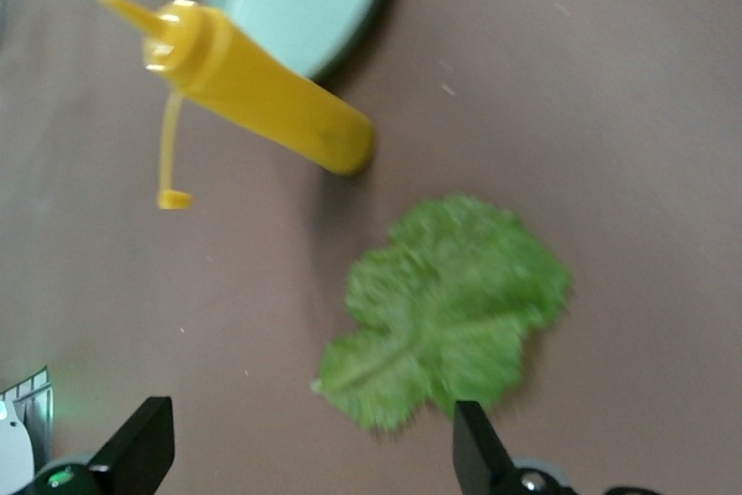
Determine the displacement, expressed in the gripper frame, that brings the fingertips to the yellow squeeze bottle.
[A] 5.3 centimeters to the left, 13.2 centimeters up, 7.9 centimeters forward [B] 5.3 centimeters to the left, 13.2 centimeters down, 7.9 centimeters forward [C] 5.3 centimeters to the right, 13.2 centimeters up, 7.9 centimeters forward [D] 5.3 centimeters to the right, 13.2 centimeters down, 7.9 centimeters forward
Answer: [A] 5.3 centimeters to the left, 13.2 centimeters up, 7.9 centimeters forward
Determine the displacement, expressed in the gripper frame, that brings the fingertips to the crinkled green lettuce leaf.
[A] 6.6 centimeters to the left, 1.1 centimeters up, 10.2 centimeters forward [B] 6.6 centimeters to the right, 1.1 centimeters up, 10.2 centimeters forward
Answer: [B] 6.6 centimeters to the right, 1.1 centimeters up, 10.2 centimeters forward
